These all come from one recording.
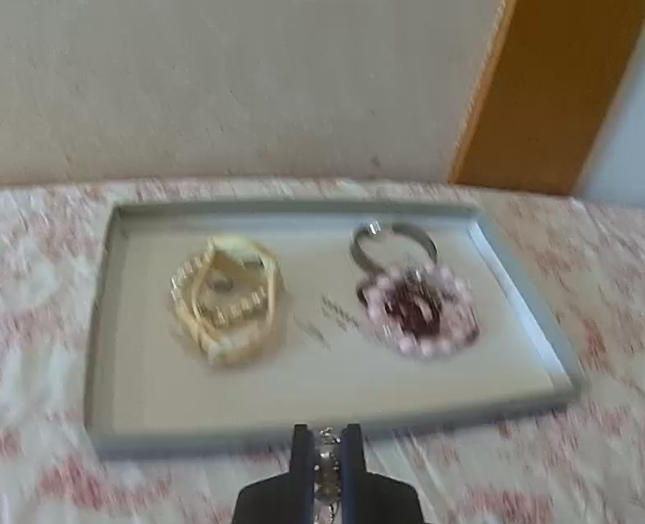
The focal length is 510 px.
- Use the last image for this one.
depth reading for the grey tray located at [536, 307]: 346 mm
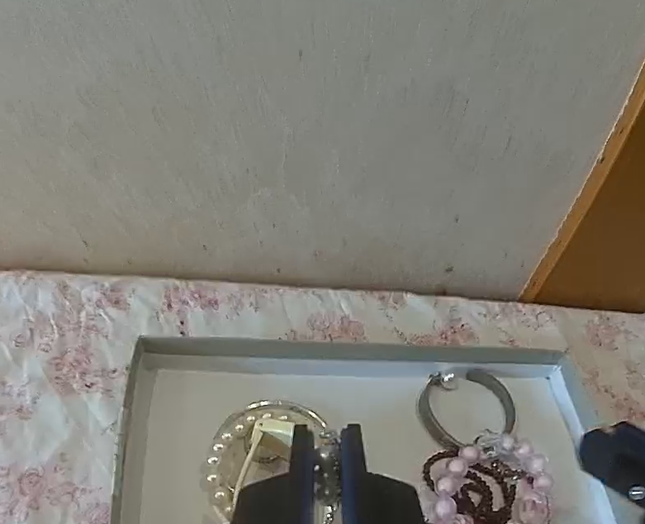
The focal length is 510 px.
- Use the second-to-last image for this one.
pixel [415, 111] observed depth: 462 mm
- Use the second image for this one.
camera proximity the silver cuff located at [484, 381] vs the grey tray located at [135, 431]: The grey tray
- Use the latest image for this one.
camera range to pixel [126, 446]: 241 mm
